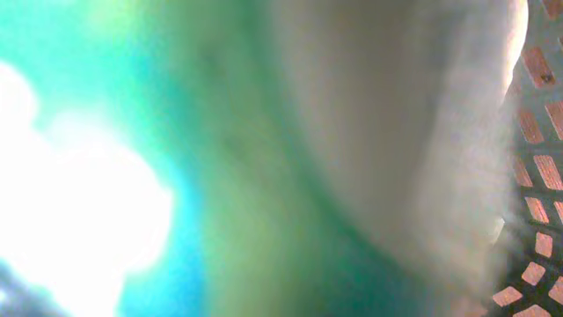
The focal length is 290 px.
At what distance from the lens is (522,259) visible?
0.236 meters

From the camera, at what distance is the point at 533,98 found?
0.601 ft

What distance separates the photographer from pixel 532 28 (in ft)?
0.537

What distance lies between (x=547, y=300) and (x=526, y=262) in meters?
0.032

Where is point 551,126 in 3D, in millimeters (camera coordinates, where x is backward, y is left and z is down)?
(-183, -176, -20)

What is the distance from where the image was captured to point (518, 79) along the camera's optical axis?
0.183 metres

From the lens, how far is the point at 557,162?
7.50 inches

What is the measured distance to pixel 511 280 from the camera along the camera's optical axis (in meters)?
0.235

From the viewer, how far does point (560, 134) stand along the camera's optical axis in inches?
7.07

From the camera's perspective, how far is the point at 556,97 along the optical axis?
171 mm

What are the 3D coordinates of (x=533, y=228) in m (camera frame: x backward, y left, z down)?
(-0.230, -0.207, 0.058)

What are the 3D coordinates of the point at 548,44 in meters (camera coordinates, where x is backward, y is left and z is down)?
(-0.161, -0.153, -0.064)

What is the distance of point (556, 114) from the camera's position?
0.177m
